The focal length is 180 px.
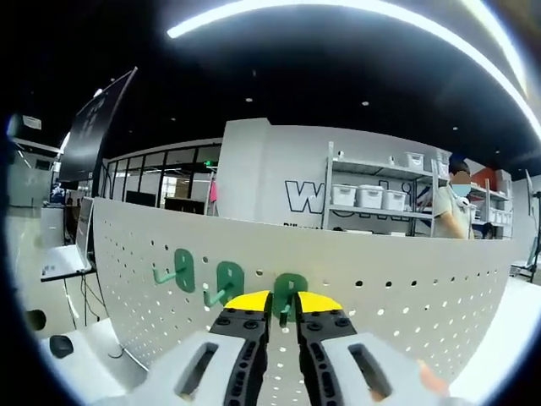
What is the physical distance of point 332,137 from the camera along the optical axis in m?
2.635

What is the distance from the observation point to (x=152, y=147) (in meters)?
3.826

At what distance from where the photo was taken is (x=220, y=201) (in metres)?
2.657

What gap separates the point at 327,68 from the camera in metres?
1.524

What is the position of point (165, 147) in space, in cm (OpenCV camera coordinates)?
(-302.1, -159.6, 378.3)

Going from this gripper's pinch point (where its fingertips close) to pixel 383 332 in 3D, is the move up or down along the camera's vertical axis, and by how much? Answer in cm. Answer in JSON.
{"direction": "down", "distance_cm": 5.3}

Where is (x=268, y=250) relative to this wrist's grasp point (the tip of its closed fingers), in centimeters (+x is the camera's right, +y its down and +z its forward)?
(-2.0, -2.4, 0.2)

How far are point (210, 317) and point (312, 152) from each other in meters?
2.774

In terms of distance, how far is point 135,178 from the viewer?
3.975 m

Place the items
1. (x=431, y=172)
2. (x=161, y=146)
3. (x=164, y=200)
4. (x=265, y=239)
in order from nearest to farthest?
(x=265, y=239) → (x=431, y=172) → (x=164, y=200) → (x=161, y=146)

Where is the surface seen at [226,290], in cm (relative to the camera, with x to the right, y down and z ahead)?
(-4.5, 6.8, 13.2)

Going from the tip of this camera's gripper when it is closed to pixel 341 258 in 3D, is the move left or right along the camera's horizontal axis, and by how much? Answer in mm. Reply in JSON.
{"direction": "right", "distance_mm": 32}

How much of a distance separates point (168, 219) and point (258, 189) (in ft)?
8.220

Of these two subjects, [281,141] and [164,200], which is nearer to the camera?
[281,141]

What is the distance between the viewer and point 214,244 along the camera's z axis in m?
0.138

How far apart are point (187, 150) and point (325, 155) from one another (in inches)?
123.76

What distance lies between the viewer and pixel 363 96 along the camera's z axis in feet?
6.074

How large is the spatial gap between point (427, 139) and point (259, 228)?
3.582 m

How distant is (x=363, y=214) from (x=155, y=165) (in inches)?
195.76

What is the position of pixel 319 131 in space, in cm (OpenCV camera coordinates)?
(62.7, -125.4, 268.3)

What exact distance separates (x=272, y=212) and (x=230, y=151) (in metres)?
1.193

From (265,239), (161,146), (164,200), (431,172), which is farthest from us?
(161,146)

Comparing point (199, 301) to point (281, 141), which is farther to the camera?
point (281, 141)

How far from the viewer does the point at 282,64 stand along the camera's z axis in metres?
1.555

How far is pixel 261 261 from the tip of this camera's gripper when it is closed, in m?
0.030

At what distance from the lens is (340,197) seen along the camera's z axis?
76.78 inches

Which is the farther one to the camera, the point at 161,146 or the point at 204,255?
the point at 161,146
